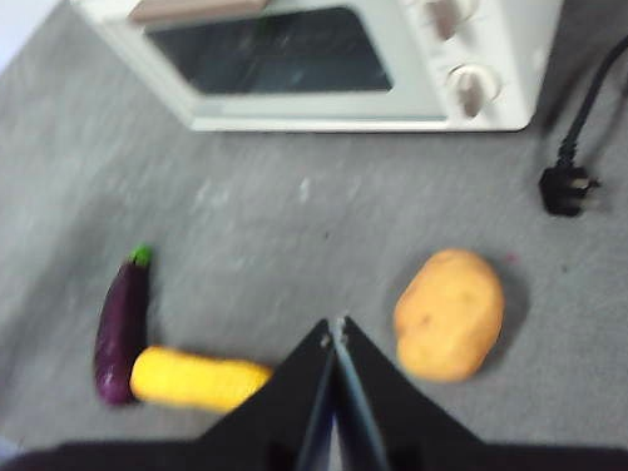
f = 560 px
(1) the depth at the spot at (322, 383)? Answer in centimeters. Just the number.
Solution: 10.0
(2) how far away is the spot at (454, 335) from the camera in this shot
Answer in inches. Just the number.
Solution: 13.5
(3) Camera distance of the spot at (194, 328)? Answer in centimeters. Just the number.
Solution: 50.5
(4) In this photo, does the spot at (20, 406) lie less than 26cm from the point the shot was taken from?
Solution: no
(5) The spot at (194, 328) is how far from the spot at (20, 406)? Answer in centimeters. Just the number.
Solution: 19.0
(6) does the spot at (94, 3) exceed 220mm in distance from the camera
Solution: yes
